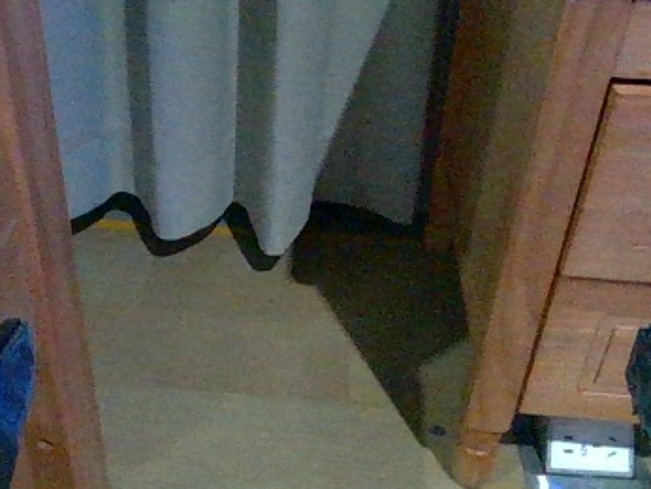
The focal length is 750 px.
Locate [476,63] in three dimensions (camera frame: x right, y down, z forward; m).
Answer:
(0.141, -0.170, 0.707)

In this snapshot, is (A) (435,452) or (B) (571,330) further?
(A) (435,452)

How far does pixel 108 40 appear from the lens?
790 millimetres

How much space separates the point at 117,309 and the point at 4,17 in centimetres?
53.0

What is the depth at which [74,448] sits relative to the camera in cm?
55.5

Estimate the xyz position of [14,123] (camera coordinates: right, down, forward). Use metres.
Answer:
(-0.170, -0.066, 0.393)

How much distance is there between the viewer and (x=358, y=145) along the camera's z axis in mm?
931

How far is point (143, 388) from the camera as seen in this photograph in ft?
2.515

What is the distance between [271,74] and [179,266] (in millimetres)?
276

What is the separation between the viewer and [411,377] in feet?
2.658

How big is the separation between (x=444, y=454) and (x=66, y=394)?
1.218ft

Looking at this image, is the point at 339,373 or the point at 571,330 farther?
the point at 339,373

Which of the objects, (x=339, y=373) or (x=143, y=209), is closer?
(x=339, y=373)

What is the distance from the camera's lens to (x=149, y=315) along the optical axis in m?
0.851

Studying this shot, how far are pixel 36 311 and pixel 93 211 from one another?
53.9 cm

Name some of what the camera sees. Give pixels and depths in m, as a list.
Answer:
- pale floor [245, 392]: 0.776 m
- socket block [587, 452]: 0.715 m

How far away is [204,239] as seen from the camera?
3.172ft

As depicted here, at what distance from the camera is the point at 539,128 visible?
0.472 metres
